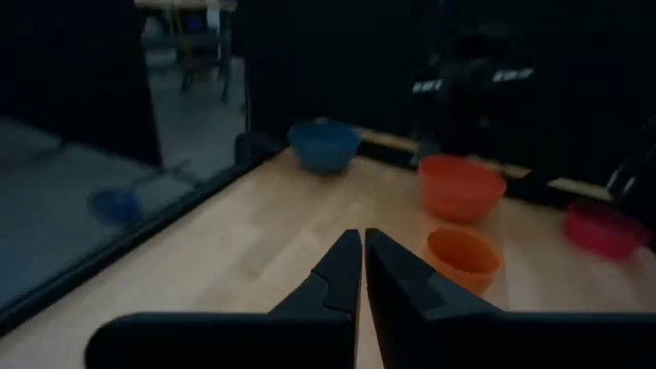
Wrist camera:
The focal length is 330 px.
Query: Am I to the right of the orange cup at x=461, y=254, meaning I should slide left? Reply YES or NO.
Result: NO
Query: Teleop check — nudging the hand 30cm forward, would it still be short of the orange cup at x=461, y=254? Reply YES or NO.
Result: NO
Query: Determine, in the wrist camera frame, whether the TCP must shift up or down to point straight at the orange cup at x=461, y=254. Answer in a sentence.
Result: That's a move down.
